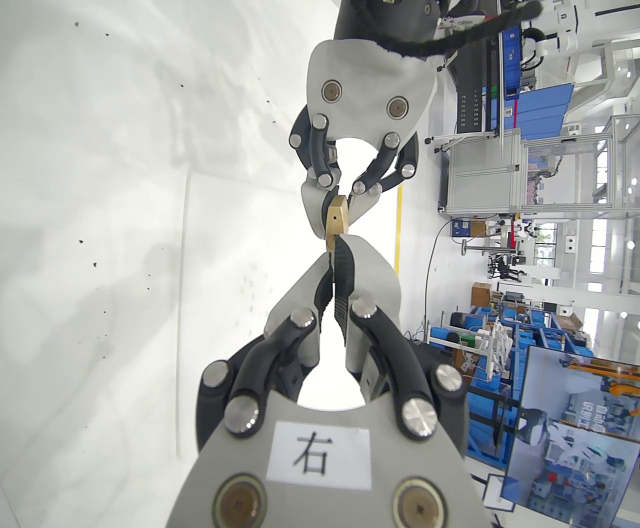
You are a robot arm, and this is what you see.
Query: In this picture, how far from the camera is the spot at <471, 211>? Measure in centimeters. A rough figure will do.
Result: It's about 280 cm away.
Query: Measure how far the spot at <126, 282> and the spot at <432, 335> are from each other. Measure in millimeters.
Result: approx 3279 mm
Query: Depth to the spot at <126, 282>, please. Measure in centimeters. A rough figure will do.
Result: Roughly 19 cm.
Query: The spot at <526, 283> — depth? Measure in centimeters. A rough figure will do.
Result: The depth is 556 cm.
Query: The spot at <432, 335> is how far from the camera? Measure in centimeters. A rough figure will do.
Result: 290 cm or so.
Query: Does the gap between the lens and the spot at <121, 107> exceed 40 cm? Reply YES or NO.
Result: NO
